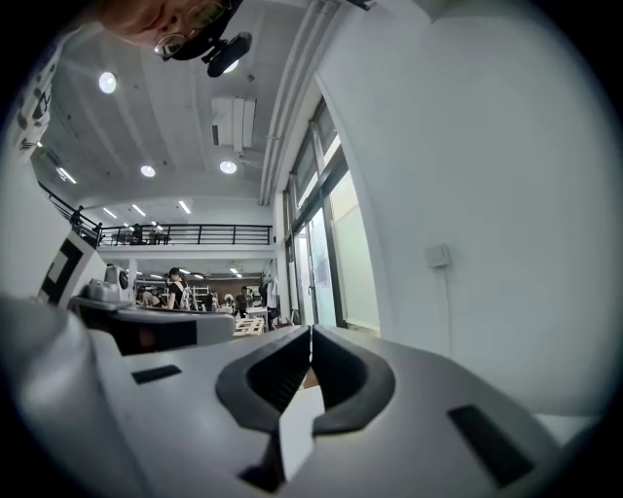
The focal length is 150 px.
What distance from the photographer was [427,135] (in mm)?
449

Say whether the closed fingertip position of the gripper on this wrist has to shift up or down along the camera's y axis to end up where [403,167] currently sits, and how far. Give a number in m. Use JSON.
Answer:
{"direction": "up", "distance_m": 0.457}

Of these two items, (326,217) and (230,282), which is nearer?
(326,217)

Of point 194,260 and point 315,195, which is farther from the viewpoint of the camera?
point 194,260

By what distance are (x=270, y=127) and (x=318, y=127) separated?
119.6 cm

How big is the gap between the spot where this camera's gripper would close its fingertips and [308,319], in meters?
3.046

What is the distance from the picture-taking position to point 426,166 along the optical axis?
0.486 m

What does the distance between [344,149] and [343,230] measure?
34.86 inches

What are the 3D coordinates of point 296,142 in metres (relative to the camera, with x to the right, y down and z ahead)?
(-0.403, -2.635, 3.101)

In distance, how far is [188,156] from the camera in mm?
3632

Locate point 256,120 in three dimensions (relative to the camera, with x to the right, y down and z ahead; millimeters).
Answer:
(-1490, -3444, 2980)

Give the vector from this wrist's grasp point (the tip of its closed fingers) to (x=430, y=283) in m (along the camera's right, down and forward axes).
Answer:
(0.483, 0.081, 0.387)

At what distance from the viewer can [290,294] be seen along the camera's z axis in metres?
3.938

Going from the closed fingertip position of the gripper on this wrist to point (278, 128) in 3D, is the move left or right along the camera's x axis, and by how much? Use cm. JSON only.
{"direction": "left", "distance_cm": 78.5}

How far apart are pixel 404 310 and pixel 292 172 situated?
4.357 meters

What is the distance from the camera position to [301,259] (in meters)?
3.260

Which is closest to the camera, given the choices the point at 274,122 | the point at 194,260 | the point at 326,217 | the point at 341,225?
the point at 341,225

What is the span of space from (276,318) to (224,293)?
12.968ft

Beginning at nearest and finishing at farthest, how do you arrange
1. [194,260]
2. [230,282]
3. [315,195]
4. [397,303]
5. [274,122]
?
[397,303] → [315,195] → [274,122] → [194,260] → [230,282]

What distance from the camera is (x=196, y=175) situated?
458.4 centimetres

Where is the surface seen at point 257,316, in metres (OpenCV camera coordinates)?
(-1.204, 1.442, 2.921)

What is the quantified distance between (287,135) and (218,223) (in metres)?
3.684

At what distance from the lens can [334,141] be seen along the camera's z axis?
1.910 m

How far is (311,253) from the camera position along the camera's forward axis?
2.495 metres

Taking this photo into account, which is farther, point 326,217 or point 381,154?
point 326,217

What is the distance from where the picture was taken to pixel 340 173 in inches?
67.77

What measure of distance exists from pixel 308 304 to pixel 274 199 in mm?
3729
